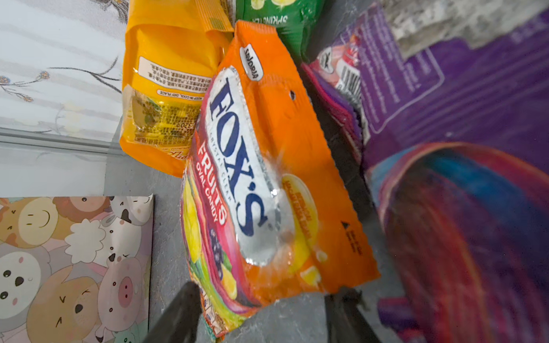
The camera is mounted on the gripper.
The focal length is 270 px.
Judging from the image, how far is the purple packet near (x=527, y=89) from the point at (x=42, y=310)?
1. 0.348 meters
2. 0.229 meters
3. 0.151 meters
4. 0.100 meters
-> 1.
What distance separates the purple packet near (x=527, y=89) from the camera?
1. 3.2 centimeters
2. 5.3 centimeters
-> 2.
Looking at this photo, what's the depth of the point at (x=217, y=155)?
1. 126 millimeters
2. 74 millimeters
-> 1.
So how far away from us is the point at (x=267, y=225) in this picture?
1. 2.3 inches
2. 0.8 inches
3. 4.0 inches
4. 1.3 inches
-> 3.
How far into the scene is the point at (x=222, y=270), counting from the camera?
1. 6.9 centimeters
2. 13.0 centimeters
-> 2.
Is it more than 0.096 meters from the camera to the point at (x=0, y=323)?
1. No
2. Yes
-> 2.
